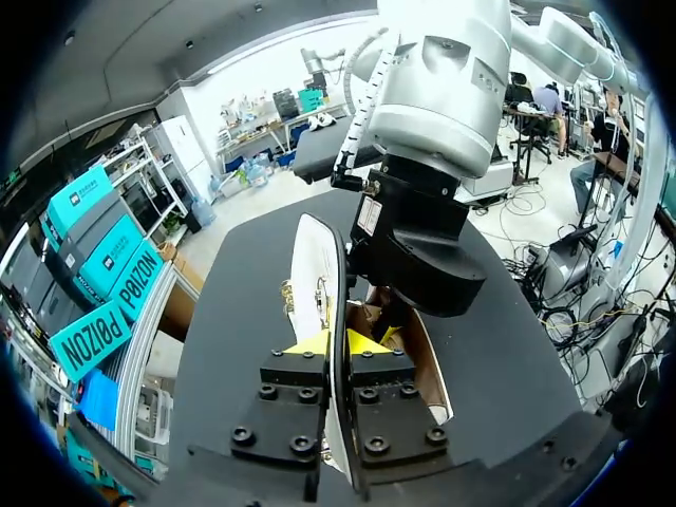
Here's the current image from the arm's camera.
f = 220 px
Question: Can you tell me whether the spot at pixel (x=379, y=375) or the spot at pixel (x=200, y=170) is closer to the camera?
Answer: the spot at pixel (x=379, y=375)

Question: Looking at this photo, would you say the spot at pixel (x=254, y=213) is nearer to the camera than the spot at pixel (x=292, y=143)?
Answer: yes

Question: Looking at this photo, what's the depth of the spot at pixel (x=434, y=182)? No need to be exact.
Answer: 5 inches

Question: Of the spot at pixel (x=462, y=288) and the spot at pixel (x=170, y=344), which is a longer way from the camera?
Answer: the spot at pixel (x=170, y=344)

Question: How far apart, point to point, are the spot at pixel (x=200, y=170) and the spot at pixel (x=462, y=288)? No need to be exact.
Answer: 178 inches

